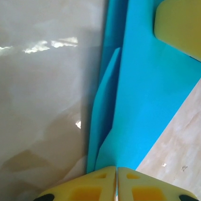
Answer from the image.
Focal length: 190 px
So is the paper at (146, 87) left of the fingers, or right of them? Going by the photo, right.
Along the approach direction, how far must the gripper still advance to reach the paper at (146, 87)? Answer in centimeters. 2.1 centimeters from the fingertips.
